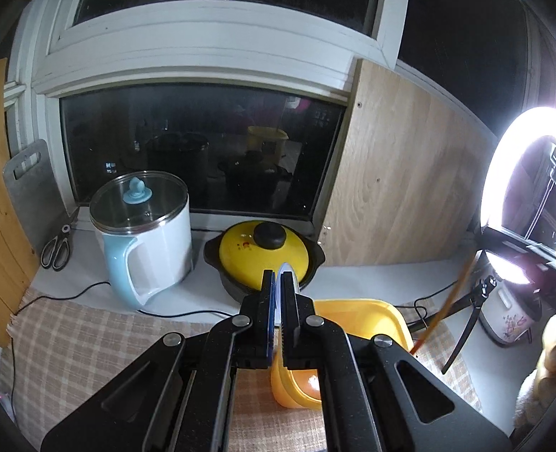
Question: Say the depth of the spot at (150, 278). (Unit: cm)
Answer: It's about 28.1 centimetres away.

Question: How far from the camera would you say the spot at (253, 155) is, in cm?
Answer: I'd estimate 42.3 centimetres.

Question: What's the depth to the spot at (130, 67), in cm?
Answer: It's roughly 21.7 centimetres from the lens.

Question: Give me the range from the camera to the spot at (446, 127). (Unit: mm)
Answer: It's 330 millimetres away.

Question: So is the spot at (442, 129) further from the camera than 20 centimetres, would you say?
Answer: Yes.

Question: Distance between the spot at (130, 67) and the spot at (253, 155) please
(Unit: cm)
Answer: Just about 29.4 centimetres.

